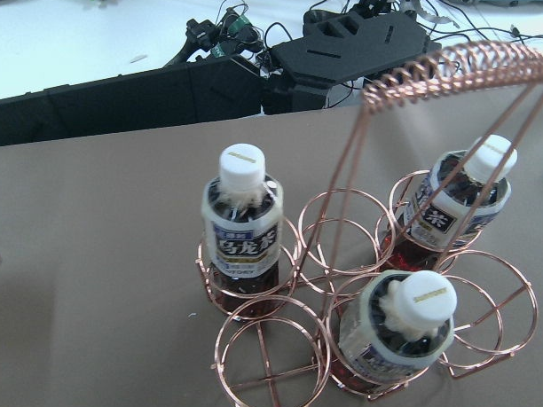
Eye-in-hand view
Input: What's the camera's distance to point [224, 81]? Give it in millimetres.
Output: 612 millimetres
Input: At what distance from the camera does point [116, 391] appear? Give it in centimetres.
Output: 39.9 centimetres
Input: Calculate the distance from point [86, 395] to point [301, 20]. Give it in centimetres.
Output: 79.2 centimetres
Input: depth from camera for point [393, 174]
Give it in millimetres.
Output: 549 millimetres
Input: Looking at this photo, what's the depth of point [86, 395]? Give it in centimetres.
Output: 39.6 centimetres
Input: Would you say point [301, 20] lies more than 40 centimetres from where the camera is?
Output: yes
